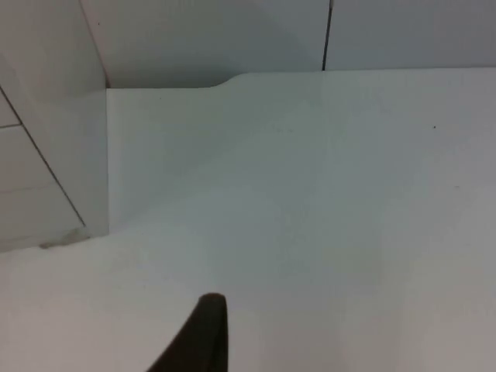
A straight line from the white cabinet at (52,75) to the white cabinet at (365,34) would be 389 millimeters long.
